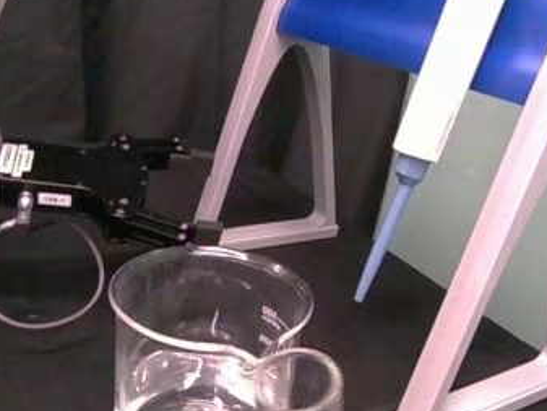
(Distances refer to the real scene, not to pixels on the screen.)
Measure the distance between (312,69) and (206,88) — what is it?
1.233 feet

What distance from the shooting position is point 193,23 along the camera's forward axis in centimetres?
88.5

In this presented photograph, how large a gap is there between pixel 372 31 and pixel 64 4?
0.485 m

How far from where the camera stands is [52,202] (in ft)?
1.363

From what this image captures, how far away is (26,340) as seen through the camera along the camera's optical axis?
0.440 metres

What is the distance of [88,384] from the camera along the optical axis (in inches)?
16.01

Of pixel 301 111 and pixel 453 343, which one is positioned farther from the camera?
pixel 301 111

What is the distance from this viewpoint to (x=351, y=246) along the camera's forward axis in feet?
2.207

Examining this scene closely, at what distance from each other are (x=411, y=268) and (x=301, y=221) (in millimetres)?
126

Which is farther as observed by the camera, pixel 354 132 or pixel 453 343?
pixel 354 132

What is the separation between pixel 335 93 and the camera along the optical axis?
100.8cm

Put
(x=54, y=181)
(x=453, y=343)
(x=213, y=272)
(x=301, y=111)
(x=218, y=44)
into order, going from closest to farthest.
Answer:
(x=213, y=272)
(x=453, y=343)
(x=54, y=181)
(x=218, y=44)
(x=301, y=111)

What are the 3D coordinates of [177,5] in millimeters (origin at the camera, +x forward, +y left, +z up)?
(866, 129, 267)

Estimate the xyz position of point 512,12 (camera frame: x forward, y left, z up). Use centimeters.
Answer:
(37.1, -13.5, 10.9)

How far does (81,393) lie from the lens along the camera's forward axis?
39.8 cm

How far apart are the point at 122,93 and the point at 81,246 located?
367mm

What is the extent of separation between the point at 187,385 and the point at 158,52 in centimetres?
69.2

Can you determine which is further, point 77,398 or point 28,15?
point 28,15

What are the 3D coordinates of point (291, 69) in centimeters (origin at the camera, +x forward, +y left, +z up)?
(97.3, -2.6, 20.4)

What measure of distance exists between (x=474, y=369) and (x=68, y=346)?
306 millimetres

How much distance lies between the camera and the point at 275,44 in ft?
1.825

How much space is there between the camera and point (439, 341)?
1.236 ft

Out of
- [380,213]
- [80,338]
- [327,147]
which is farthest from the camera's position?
[380,213]
